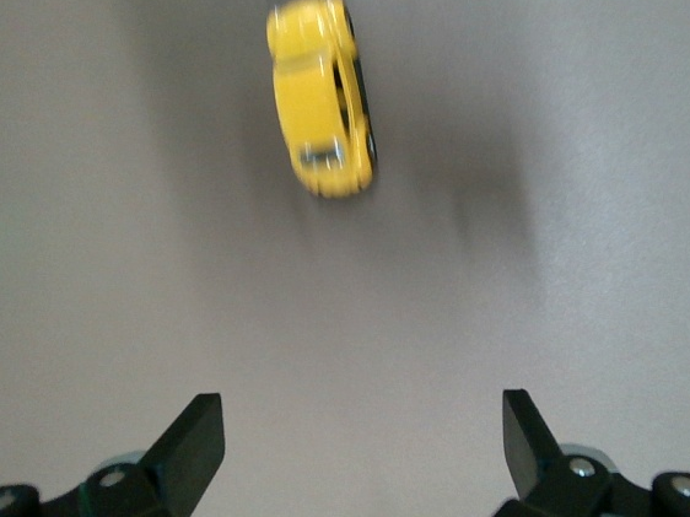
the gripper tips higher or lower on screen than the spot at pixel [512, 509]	higher
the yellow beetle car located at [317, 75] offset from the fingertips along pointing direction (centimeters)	8.3
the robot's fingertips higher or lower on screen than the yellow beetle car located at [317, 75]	lower
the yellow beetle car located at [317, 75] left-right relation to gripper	left
